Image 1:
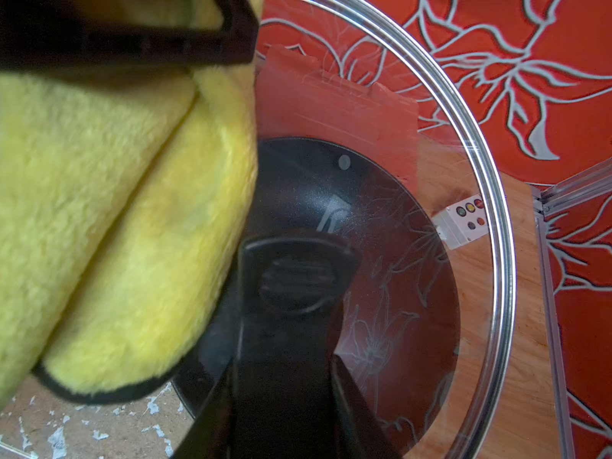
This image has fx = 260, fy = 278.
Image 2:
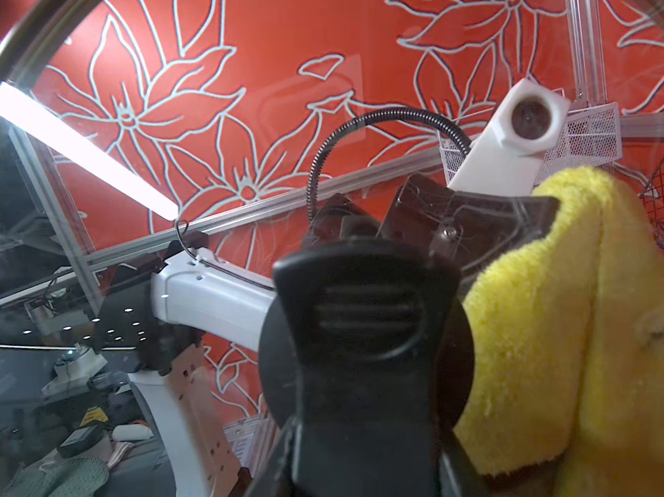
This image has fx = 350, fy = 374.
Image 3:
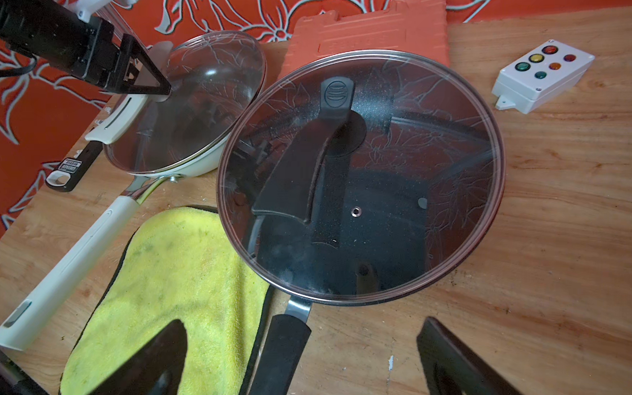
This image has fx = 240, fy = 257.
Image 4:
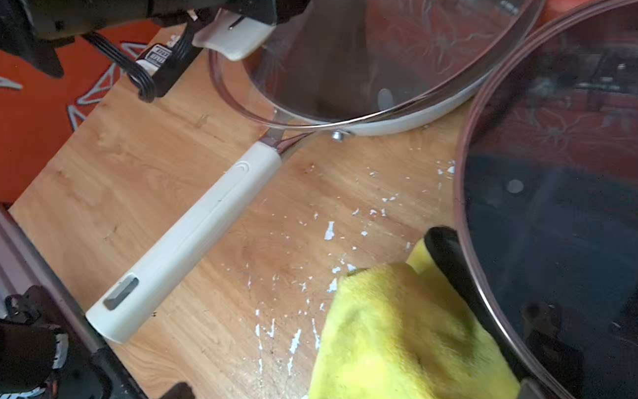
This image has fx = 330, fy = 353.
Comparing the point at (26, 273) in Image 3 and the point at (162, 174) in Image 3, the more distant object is the point at (26, 273) in Image 3.
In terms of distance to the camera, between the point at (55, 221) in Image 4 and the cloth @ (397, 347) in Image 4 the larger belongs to the point at (55, 221) in Image 4.
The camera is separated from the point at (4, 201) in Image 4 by 605 millimetres.
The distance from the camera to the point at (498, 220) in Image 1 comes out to 180 millimetres.
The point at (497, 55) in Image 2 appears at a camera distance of 627 millimetres.
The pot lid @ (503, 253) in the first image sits 177 millimetres from the camera.
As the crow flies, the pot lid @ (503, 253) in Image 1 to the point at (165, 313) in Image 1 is 197 millimetres.
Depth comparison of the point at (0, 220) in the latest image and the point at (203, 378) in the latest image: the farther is the point at (0, 220) in the latest image.
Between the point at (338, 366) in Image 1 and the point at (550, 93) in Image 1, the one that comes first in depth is the point at (338, 366) in Image 1.
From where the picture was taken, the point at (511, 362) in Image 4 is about 185 millimetres away.
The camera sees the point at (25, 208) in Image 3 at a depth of 526 millimetres.
